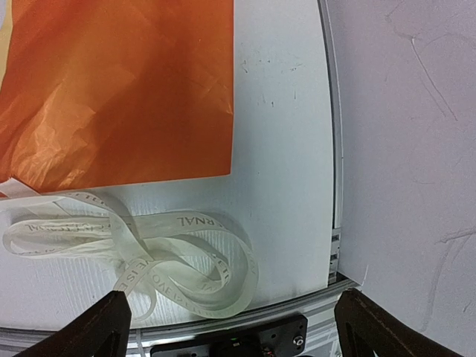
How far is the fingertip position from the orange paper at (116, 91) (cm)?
21.1
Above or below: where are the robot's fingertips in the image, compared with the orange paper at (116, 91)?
below
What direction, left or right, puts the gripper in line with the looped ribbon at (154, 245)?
left
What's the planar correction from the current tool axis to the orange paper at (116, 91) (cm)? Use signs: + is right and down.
(-11.1, -6.6)
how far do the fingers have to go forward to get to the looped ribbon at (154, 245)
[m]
0.127
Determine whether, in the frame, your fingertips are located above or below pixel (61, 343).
above
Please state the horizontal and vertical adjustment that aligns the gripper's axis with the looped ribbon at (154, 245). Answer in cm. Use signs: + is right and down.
(-8.0, 8.0)
